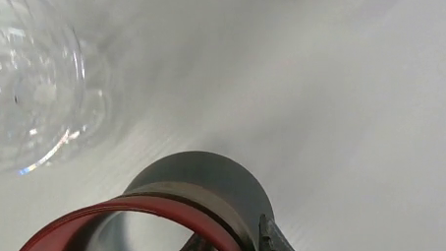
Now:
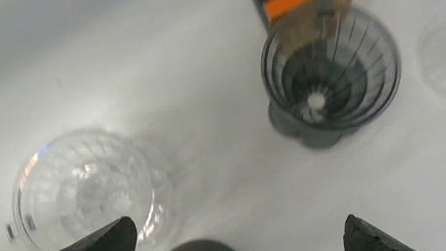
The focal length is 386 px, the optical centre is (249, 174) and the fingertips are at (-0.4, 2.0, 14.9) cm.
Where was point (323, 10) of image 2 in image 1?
out of view
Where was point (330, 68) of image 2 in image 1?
out of view
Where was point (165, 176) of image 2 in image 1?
[96, 49]
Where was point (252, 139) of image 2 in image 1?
out of view
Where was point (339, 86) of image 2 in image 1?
out of view
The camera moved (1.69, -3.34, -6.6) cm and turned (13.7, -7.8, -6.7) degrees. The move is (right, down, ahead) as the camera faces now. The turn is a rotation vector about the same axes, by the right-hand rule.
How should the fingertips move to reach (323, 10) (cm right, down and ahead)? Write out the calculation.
Match in image 1: out of view, so can't triangulate
Depth by eye ~ 30.3 cm
Right of the camera ~ 5.9 cm
Down from the camera ~ -13.0 cm
From the fingertips = (right, down, depth) - fingertips = (5.9, -13.0, 30.3) - (-0.4, 2.0, 14.9) = (6.3, -15.0, 15.4) cm
Between the fingers? no
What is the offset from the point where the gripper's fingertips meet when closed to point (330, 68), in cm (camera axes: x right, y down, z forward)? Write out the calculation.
Match in image 1: out of view, so can't triangulate
Depth by eye ~ 34.6 cm
Right of the camera = (x - centre x) * depth / focal length = (330 - 249) * 34.6 / 386 = 7.3 cm
Down from the camera = (y - centre y) * depth / focal length = (68 - 174) * 34.6 / 386 = -9.5 cm
From the fingertips = (right, down, depth) - fingertips = (7.3, -9.5, 34.6) - (-0.4, 2.0, 14.9) = (7.7, -11.5, 19.7) cm
Between the fingers? no
